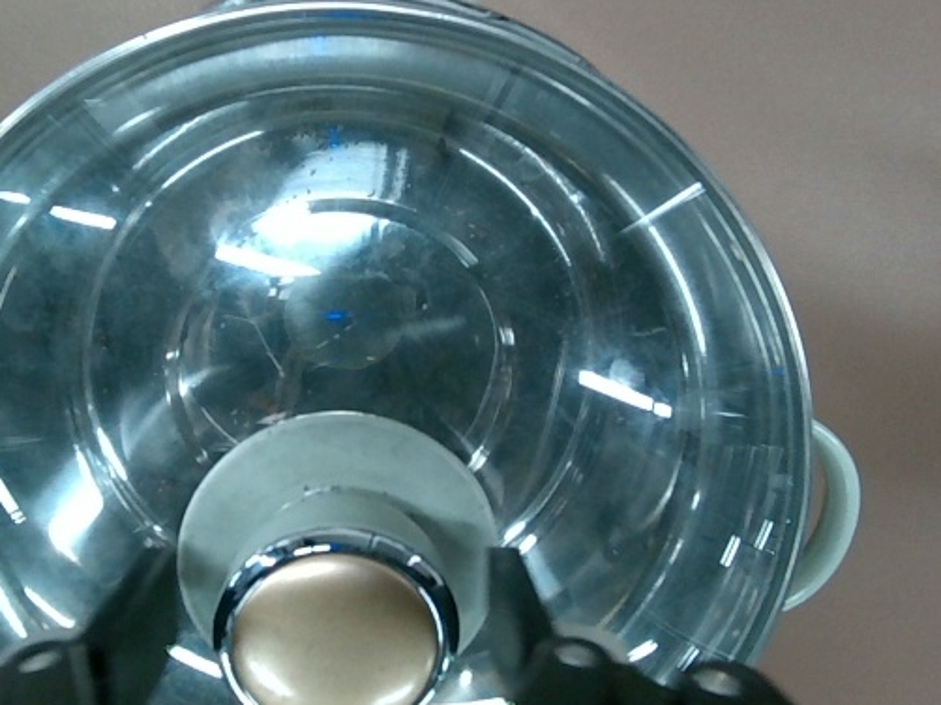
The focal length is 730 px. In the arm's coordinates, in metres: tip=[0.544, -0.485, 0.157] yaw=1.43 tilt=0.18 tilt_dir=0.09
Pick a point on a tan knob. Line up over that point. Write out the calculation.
Tan knob: pixel (332, 644)
Going straight down, the gripper lands at: (331, 579)
Gap right in the picture ~ 0.001 m
Gap up in the picture ~ 0.007 m (measured parallel to the ground, though from here the point appears below the landing spot)
Picture right, in the arm's axes = (cos(yaw), sin(yaw)) = (cos(1.43), sin(1.43)) = (0.140, 0.990)
Picture up, in the arm's axes = (-sin(yaw), cos(yaw)) = (-0.990, 0.140)
Move = gap right * picture right + gap up * picture up = 0.001 * (0.140, 0.990) + 0.007 * (-0.990, 0.140) = (-0.007, 0.002) m
Target = tip + move = (0.544, -0.485) + (-0.007, 0.002) = (0.537, -0.483) m
Length of the move = sqrt((-0.007)**2 + 0.002**2) = 0.007 m
Lined up already (within 0.02 m)? 0.007 < 0.02, so yes
